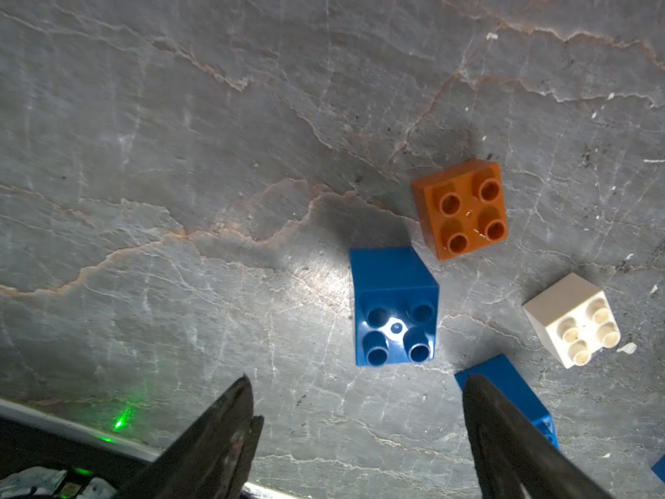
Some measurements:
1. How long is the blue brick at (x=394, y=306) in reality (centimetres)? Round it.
Maybe 5 centimetres.
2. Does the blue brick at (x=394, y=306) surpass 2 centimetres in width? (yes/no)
yes
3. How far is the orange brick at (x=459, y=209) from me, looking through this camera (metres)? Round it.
Roughly 0.11 metres.
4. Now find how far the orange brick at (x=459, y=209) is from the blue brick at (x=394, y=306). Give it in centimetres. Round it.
About 4 centimetres, straight-line.
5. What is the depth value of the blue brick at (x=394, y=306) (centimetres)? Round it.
10 centimetres, roughly.
